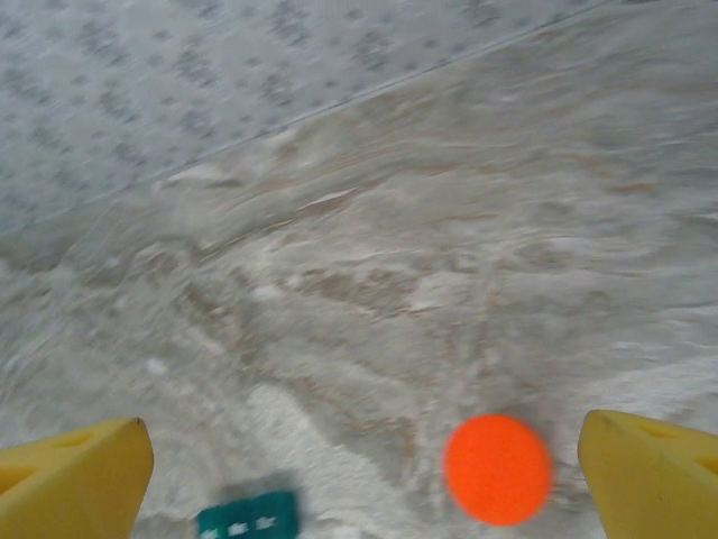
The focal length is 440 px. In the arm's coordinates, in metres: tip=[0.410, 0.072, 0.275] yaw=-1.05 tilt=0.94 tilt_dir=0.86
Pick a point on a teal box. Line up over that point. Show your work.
Teal box: pixel (248, 519)
Going straight down, the gripper lands at: (490, 452)
Gap right in the picture ≈ -0.208 m
Gap up in the picture ≈ -0.043 m
Picture right, in the arm's axes = (cos(yaw), sin(yaw)) = (cos(-1.05), sin(-1.05)) = (0.498, -0.867)
Picture up, in the arm's axes = (-sin(yaw), cos(yaw)) = (0.867, 0.498)
Move = gap right × picture right + gap up × picture up = -0.208 × (0.498, -0.867) + (-0.043) × (0.867, 0.498) = (-0.141, 0.159) m
Target = tip + move = (0.410, 0.072) + (-0.141, 0.159) = (0.269, 0.231) m
Distance to move = √((-0.141)² + 0.159²) = 0.213 m
Lined up to begin with (within 0.02 m)? 0.213 ≥ 0.02, so no
